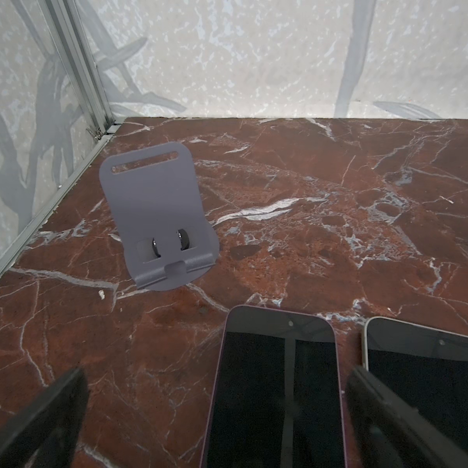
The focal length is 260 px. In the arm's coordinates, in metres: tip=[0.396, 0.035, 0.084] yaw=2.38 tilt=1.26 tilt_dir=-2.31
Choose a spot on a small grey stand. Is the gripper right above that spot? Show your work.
Small grey stand: pixel (167, 234)
Spot straight below the gripper: (223, 429)
Gap right in the image ≈ -0.034 m
Gap up in the image ≈ 0.098 m
Image right, in the arm's axes = (cos(yaw), sin(yaw)) = (cos(2.38), sin(2.38)) = (-0.724, 0.690)
Image up, in the arm's axes = (-sin(yaw), cos(yaw)) = (-0.690, -0.724)
Move = gap right × image right + gap up × image up = -0.034 × (-0.724, 0.690) + 0.098 × (-0.690, -0.724) = (-0.043, -0.094) m
New position = tip + move = (0.396, 0.035) + (-0.043, -0.094) = (0.353, -0.059) m
Length of the move = √((-0.043)² + (-0.094)²) = 0.103 m
Lined up (within 0.02 m)? 0.103 ≥ 0.02, so no
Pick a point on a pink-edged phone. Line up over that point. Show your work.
Pink-edged phone: pixel (276, 416)
Spot straight below the gripper: (223, 429)
Gap right in the image ≈ 0.029 m
Gap up in the image ≈ 0.004 m
Image right, in the arm's axes = (cos(yaw), sin(yaw)) = (cos(2.38), sin(2.38)) = (-0.724, 0.690)
Image up, in the arm's axes = (-sin(yaw), cos(yaw)) = (-0.690, -0.724)
Move = gap right × image right + gap up × image up = 0.029 × (-0.724, 0.690) + 0.004 × (-0.690, -0.724) = (-0.024, 0.017) m
New position = tip + move = (0.396, 0.035) + (-0.024, 0.017) = (0.372, 0.052) m
Length of the move = √((-0.024)² + 0.017²) = 0.029 m
Already lined up (within 0.02 m)? 0.029 ≥ 0.02, so no
